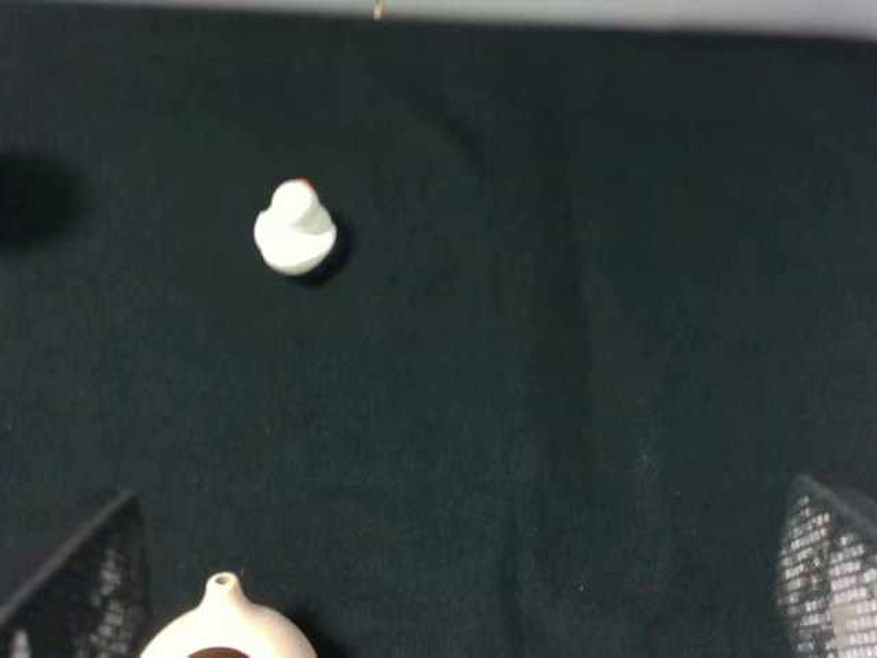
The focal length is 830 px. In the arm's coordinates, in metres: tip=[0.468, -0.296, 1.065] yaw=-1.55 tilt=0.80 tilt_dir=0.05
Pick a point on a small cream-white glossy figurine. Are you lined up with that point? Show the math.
Small cream-white glossy figurine: pixel (226, 627)
Going straight down, the gripper lands at: (444, 644)
Offset right in the image ≈ -0.095 m
Offset up in the image ≈ 0.005 m
Image right, in the arm's axes = (cos(yaw), sin(yaw)) = (cos(-1.55), sin(-1.55)) = (0.021, -1.000)
Image up, in the arm's axes = (-sin(yaw), cos(yaw)) = (1.000, 0.021)
Move = offset right × image right + offset up × image up = -0.095 × (0.021, -1.000) + 0.005 × (1.000, 0.021) = (0.003, 0.095) m
New position = tip + move = (0.468, -0.296) + (0.003, 0.095) = (0.471, -0.201) m
Distance to move = √(0.003² + 0.095²) = 0.095 m
Lined up (within 0.02 m)? 0.095 ≥ 0.02, so no
